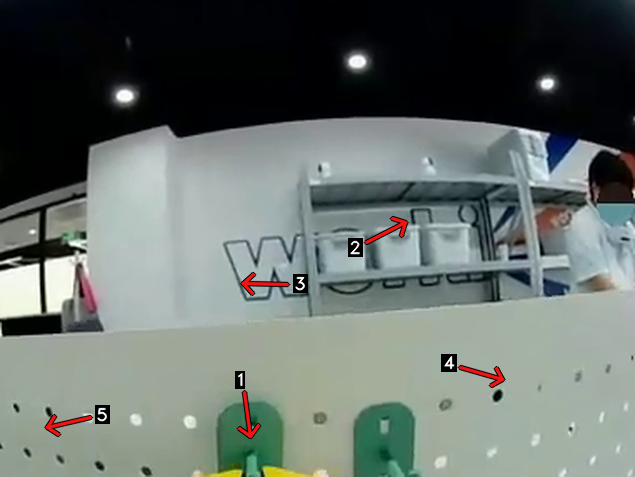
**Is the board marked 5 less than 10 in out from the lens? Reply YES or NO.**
YES.

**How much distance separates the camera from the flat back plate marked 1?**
4.5 in.

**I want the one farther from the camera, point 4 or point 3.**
Point 3.

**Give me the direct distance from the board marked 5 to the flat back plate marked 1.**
4.2 in.

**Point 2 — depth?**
105.2 in.

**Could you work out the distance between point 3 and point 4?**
98.2 in.

